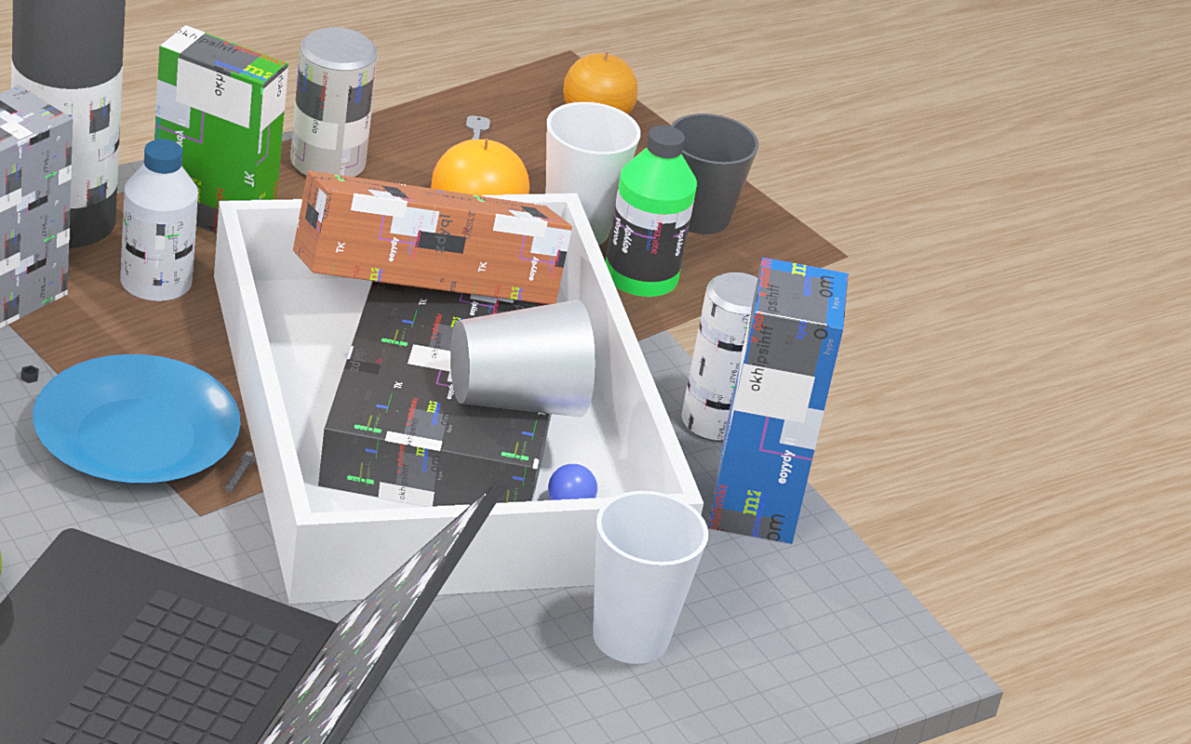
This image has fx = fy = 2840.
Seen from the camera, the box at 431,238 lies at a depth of 2.23 m.
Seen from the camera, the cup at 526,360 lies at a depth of 2.12 m.
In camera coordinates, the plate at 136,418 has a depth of 2.18 m.
